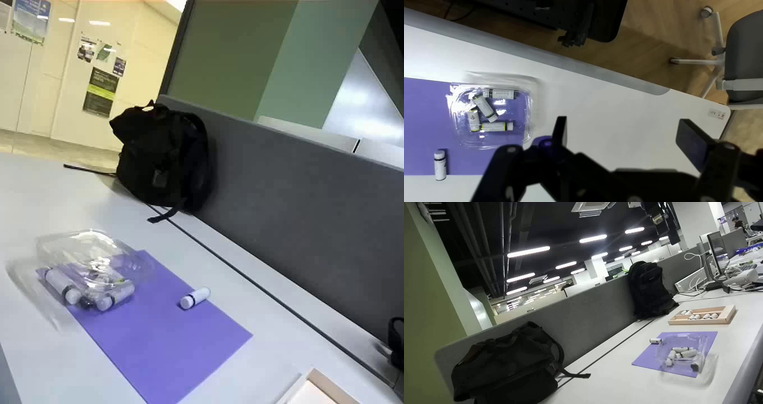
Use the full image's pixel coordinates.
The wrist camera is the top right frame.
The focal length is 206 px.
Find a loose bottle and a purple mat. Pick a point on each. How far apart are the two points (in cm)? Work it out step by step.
Loose bottle: at (440, 166), depth ≈ 53.8 cm
Purple mat: at (426, 126), depth ≈ 51.5 cm
Difference across the image ≈ 11.0 cm
Depth difference = 53.8 - 51.5 = 2.3 cm
Straight-line distance = √(difference across the image² + depth difference²) = √(11.0² + 2.3²) = 11.2 cm
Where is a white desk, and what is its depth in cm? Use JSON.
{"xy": [600, 112], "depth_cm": 65.2}
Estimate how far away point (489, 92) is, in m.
0.52
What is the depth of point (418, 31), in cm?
45.7
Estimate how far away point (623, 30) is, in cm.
145.7
